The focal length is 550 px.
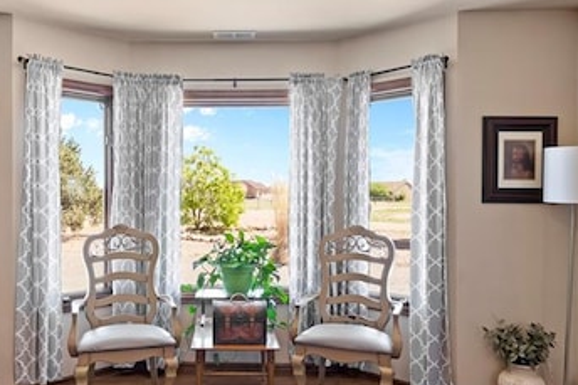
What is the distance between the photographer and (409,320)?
4018 millimetres

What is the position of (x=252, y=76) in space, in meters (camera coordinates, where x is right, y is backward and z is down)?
(-0.30, -4.38, -0.93)

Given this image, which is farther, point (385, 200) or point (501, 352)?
point (385, 200)

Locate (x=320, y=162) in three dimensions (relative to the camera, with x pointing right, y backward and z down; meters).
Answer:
(0.23, -4.25, -0.23)

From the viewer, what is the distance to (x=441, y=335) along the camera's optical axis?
3.80 metres

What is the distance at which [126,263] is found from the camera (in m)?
4.01

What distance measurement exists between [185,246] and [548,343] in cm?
267

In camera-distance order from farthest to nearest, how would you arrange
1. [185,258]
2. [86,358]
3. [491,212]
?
[185,258] → [491,212] → [86,358]

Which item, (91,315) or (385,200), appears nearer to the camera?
(91,315)

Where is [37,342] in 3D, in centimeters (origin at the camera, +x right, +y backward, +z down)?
(-177, -371, 105)

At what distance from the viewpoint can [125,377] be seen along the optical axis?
13.2 ft

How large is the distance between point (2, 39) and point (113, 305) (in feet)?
6.61

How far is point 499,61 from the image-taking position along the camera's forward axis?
3782 mm

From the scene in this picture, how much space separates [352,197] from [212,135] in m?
1.24

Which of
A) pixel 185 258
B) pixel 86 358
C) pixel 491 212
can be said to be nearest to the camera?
pixel 86 358

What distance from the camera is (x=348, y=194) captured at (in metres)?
4.24

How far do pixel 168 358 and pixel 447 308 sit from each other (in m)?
1.89

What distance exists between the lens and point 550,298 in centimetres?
377

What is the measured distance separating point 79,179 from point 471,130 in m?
2.87

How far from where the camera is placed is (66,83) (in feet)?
13.1

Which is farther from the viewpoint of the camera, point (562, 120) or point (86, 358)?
point (562, 120)

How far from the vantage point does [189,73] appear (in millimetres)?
4327

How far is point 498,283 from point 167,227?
2364 mm
